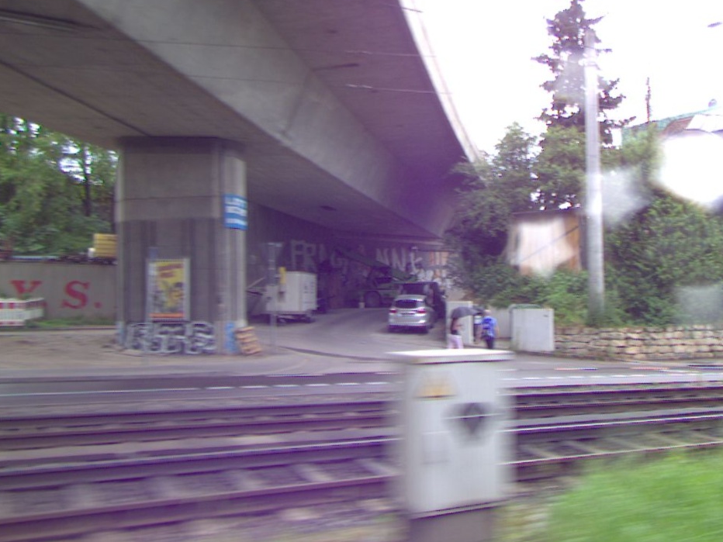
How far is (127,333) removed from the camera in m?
24.1

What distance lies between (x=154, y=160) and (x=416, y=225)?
31.3m

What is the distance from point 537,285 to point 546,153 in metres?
7.86

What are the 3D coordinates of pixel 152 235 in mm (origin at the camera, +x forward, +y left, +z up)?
(24062, 6438, 1038)

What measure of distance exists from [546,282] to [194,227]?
13990 mm

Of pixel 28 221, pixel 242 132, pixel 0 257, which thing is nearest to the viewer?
pixel 242 132

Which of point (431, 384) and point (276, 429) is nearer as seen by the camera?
point (431, 384)

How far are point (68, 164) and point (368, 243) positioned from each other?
23.0 meters

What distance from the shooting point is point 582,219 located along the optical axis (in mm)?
32217

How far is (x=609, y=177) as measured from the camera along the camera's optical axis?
1159 inches

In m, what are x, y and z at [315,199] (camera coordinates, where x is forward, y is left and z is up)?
(41.32, 2.43, 3.65)

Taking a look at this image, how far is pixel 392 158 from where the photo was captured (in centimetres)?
3866

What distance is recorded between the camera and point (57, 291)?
1339 inches

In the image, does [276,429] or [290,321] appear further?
[290,321]

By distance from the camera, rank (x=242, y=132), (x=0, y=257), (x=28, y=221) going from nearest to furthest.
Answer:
1. (x=242, y=132)
2. (x=0, y=257)
3. (x=28, y=221)

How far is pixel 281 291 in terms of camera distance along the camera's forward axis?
37.6m

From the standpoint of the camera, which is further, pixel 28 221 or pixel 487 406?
pixel 28 221

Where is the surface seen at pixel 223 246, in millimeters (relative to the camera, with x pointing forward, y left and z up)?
(23870, 4221, 709)

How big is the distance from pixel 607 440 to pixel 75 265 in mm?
29960

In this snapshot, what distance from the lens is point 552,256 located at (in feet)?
110

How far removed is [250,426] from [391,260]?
48.5m

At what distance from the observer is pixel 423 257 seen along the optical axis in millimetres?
58403

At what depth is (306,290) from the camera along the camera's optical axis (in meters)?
39.4
